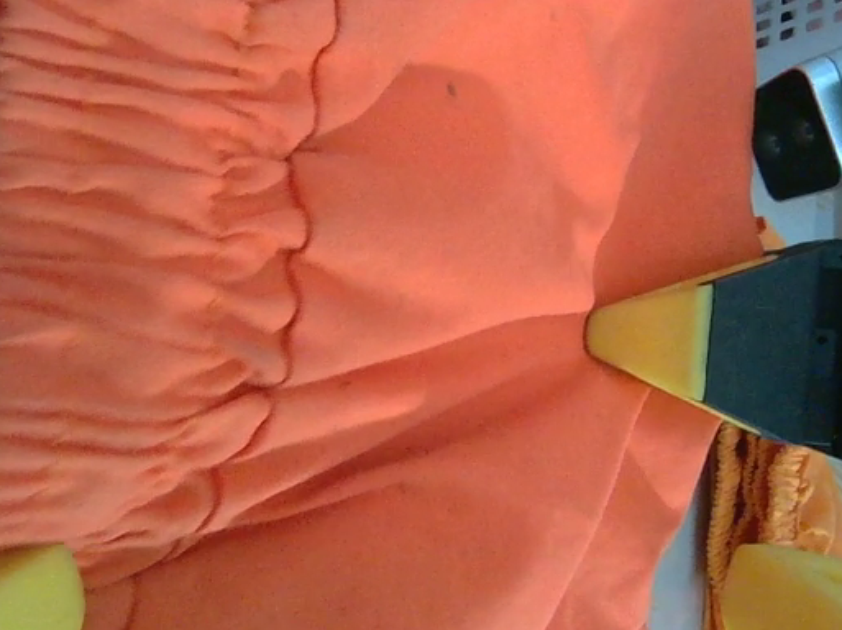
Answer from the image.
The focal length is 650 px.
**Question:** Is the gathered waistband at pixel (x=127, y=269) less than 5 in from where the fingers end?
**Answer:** yes

